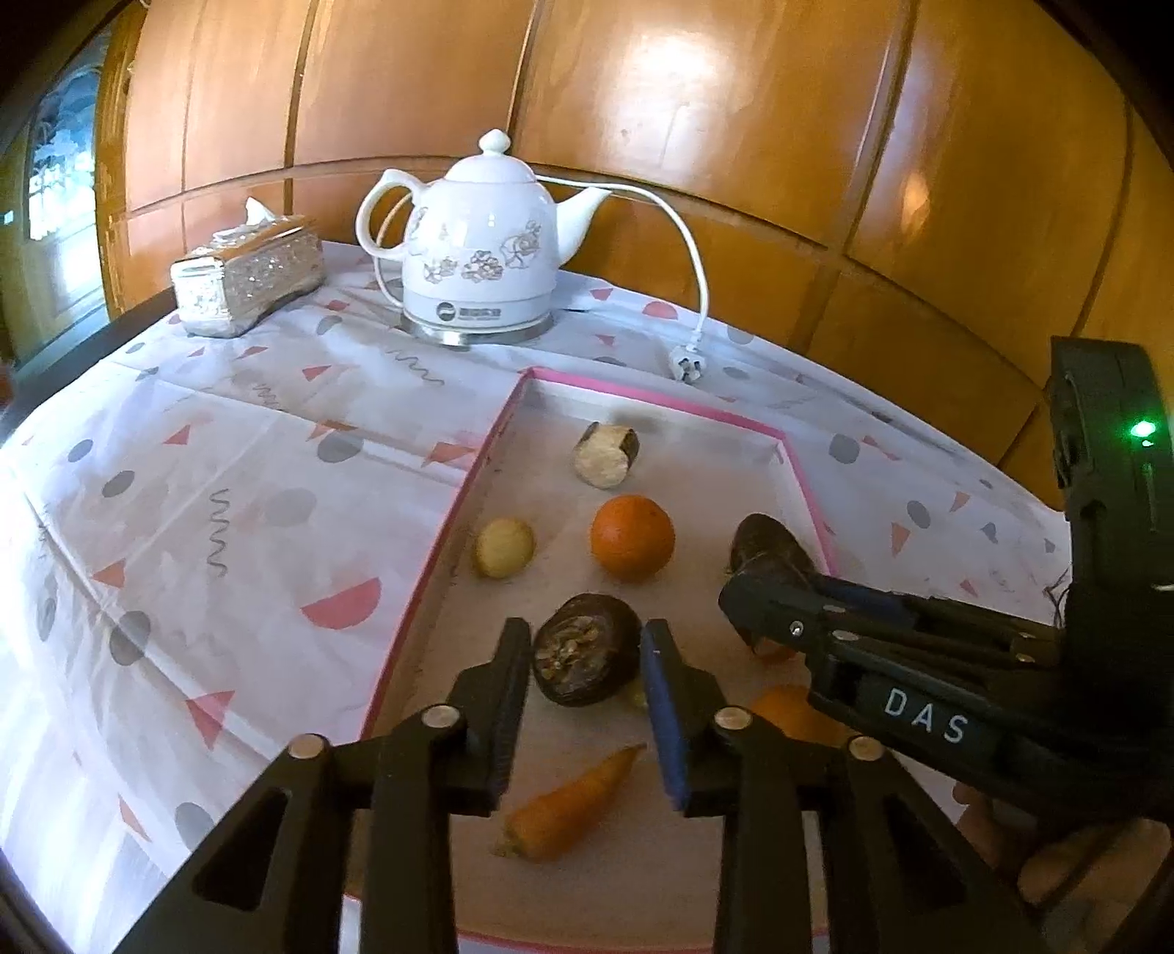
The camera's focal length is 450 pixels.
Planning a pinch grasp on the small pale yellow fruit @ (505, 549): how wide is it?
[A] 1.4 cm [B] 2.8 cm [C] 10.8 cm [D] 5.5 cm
B
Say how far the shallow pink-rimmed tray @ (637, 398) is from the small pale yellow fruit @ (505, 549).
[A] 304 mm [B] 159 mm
B
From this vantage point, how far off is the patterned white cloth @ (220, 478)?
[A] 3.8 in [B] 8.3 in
B
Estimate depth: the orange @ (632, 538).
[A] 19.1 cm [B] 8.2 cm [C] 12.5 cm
A
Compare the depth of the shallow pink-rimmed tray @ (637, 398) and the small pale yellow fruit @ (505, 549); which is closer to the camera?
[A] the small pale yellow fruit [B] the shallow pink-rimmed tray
A
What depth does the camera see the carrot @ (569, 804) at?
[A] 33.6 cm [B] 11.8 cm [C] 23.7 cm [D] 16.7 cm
B
